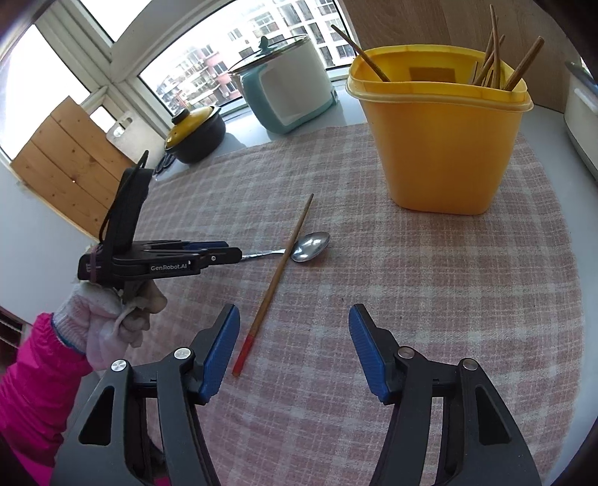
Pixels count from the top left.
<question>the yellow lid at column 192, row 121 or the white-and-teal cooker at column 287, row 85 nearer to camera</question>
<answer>The white-and-teal cooker.</answer>
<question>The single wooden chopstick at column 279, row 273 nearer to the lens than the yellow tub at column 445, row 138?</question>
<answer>No.</answer>
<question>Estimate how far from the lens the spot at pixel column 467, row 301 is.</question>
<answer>15.1 cm.</answer>
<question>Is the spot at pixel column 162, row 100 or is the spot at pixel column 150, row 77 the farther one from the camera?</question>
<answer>The spot at pixel column 162, row 100.</answer>
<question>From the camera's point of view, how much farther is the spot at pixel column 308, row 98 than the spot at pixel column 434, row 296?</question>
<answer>16.9 cm.</answer>
